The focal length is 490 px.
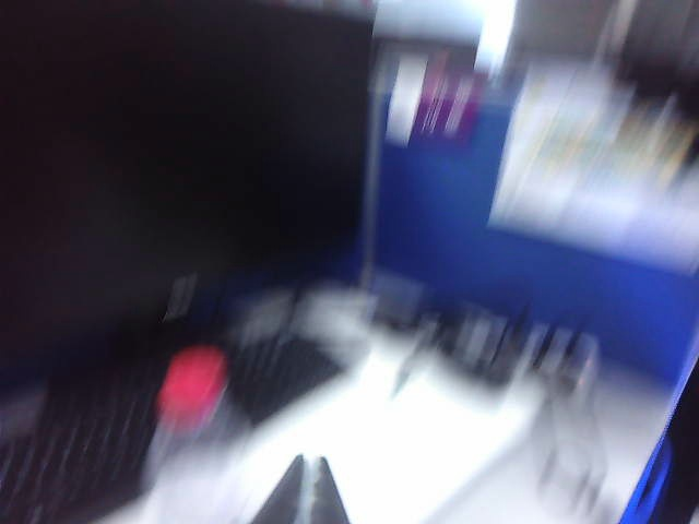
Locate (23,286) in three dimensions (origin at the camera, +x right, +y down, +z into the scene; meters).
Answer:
(-0.289, 0.020, 0.430)

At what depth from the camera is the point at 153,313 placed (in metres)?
0.58

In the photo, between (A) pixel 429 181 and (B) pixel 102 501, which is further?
(A) pixel 429 181

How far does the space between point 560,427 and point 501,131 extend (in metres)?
0.44

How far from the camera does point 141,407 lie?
0.54 metres

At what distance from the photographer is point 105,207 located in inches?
18.08

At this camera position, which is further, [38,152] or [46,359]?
[46,359]

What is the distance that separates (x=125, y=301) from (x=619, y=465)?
0.60m

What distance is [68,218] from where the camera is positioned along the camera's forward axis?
43.9 cm

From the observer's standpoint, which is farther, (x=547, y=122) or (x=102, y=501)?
(x=547, y=122)

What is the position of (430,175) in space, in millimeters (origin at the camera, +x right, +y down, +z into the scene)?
(127, -156, 874)

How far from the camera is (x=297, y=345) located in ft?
2.19

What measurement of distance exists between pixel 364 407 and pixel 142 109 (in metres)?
0.41

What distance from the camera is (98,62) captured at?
415mm

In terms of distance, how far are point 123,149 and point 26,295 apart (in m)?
0.15

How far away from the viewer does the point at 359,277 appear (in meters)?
1.06

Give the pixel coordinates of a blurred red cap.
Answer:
[192,382]

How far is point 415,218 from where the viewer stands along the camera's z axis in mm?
927
